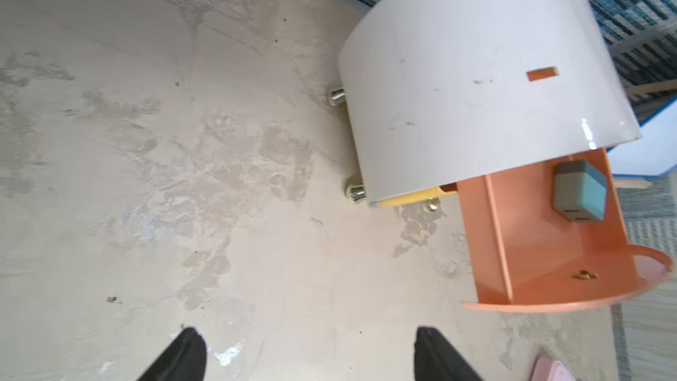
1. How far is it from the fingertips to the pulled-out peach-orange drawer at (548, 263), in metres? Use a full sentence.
The separation between the fingertips and the pulled-out peach-orange drawer at (548, 263) measures 0.286 metres.
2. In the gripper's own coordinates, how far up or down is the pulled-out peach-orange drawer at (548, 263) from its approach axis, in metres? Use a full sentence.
The up/down offset of the pulled-out peach-orange drawer at (548, 263) from the tool axis, in the gripper's own frame, is 0.114 metres down.
